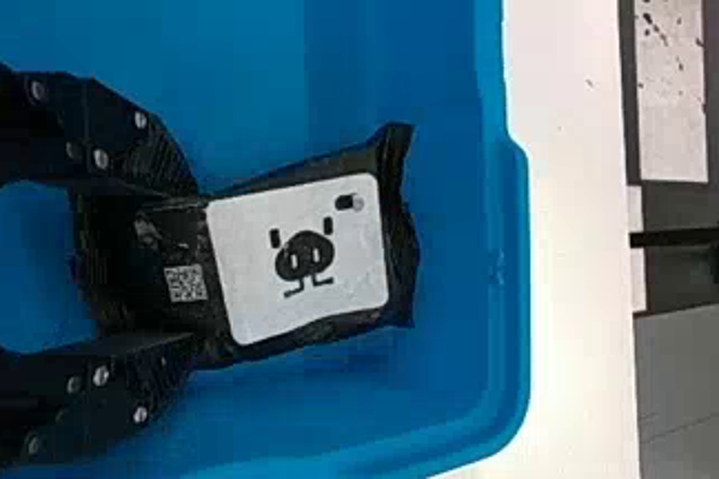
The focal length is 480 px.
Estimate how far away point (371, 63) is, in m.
0.23
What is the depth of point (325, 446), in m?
0.16
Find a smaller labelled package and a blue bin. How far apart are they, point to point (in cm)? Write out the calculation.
Smaller labelled package: pixel (274, 262), depth ≈ 18.6 cm
Blue bin: pixel (274, 80), depth ≈ 22.1 cm
Gap across the image ≈ 8.4 cm
Depth gap = 22.1 - 18.6 = 3.5 cm
Total distance = √(gap across the image² + depth gap²) = √(8.4² + 3.5²) = 9.1 cm
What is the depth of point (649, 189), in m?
1.61
